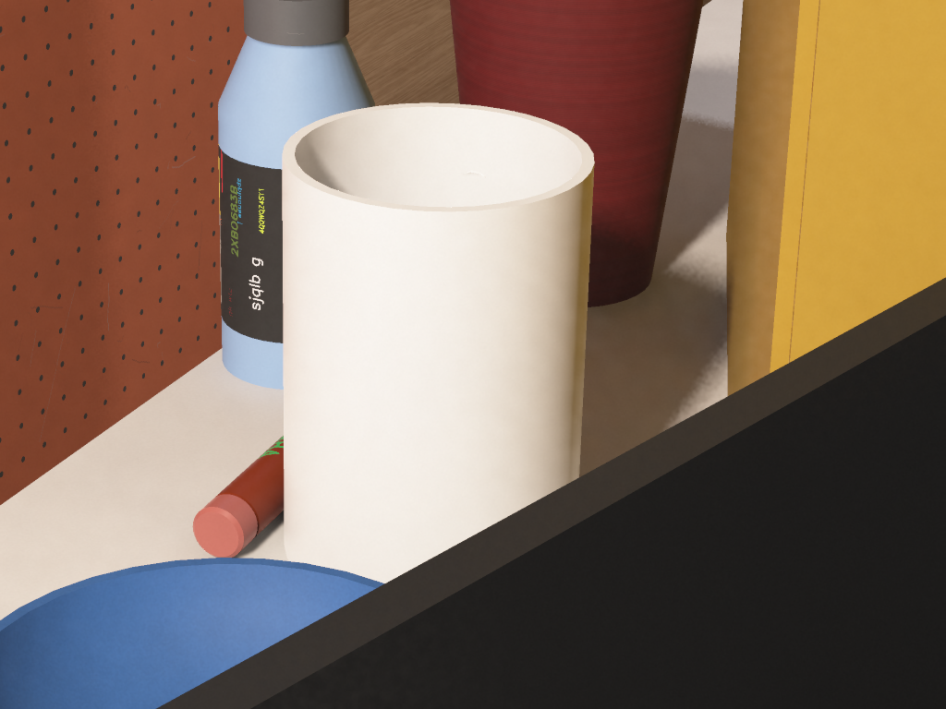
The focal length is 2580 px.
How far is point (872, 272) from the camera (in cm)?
49.6
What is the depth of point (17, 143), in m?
1.11
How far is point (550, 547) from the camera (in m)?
0.33
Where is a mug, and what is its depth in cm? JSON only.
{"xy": [429, 328], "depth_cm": 61.0}
